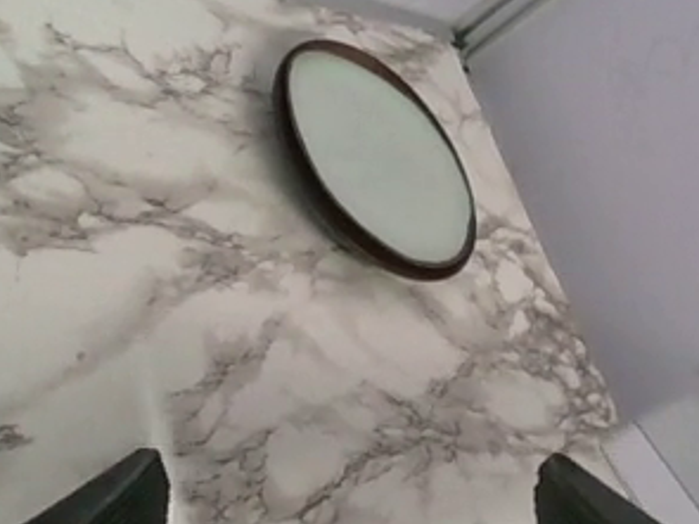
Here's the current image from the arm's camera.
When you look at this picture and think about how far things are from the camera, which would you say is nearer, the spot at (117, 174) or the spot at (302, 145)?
The spot at (117, 174)
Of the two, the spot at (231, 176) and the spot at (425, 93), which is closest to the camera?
The spot at (231, 176)
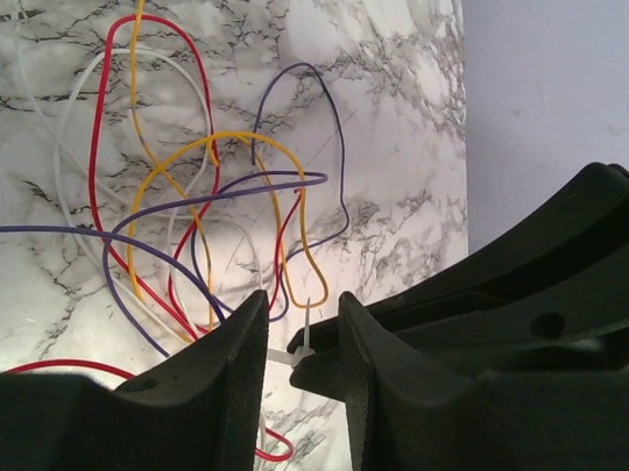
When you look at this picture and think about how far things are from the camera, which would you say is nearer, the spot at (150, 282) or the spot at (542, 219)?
The spot at (542, 219)
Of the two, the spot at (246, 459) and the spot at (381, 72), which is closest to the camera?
The spot at (246, 459)
